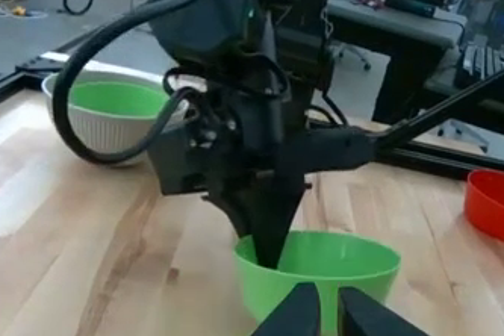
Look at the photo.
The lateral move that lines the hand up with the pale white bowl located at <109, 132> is 182 mm to the left.
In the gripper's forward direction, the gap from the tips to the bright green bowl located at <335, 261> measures 260 mm.
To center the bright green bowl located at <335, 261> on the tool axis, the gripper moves 29 mm to the right and 108 mm down.
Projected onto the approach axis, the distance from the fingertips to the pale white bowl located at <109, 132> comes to 380 mm.
